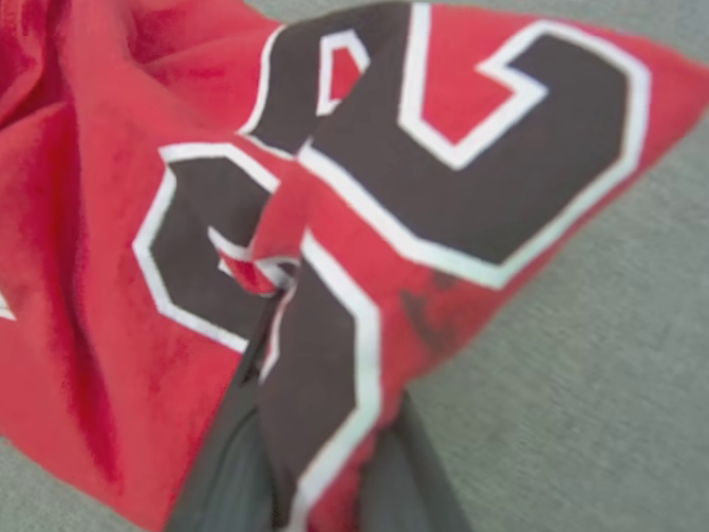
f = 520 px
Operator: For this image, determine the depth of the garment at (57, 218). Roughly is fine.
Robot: 12 centimeters
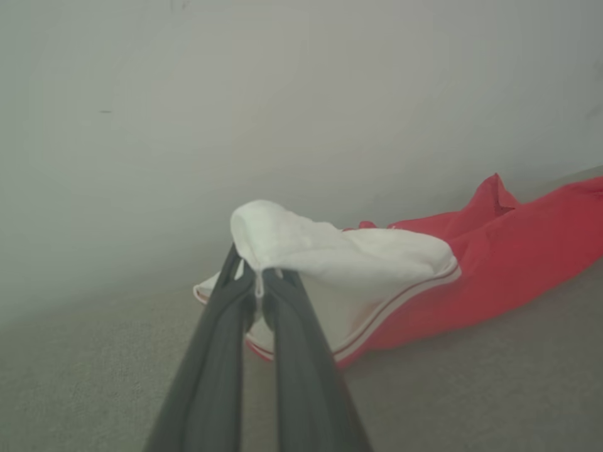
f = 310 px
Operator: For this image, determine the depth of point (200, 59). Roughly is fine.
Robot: 34 centimeters
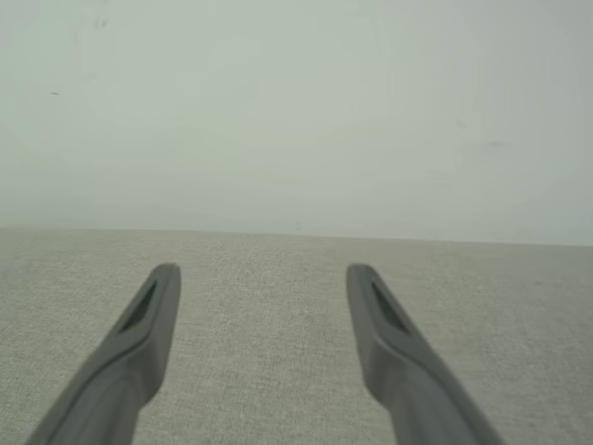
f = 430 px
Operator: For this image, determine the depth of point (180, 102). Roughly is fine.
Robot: 63 centimeters
